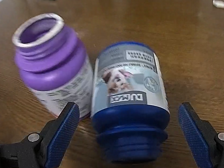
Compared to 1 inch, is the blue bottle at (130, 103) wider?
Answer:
Yes
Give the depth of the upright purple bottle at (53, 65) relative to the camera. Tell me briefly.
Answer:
I'd say 4.4 inches.
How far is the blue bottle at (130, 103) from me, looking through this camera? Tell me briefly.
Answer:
I'd say 4.2 inches.
